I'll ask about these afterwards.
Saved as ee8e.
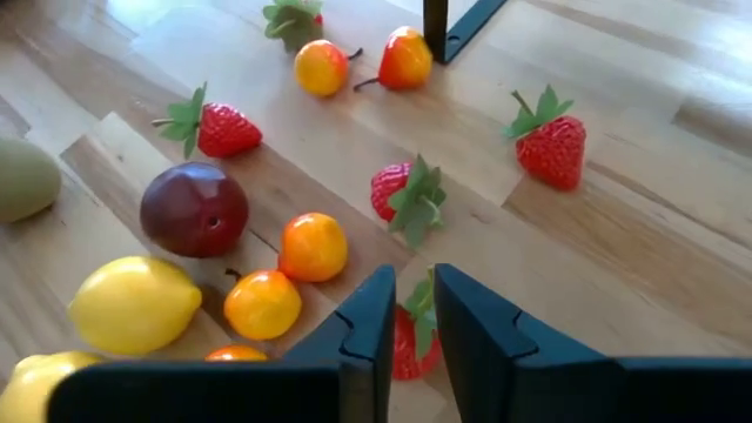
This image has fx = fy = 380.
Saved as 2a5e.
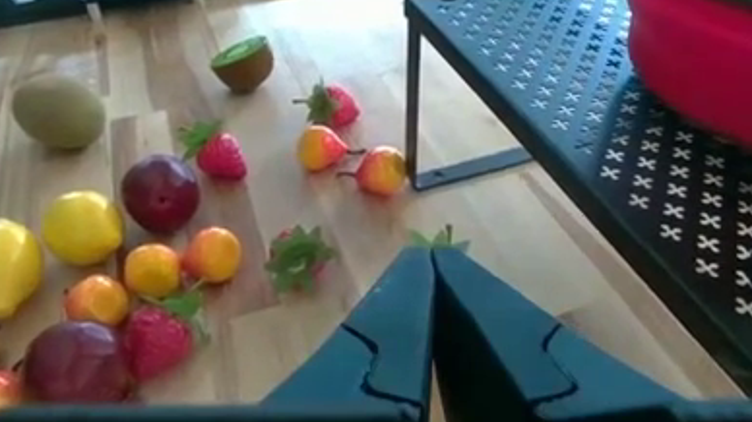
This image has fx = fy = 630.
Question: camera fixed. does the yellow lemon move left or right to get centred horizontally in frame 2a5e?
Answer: Right.

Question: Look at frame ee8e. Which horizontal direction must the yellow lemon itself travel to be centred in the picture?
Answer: Right.

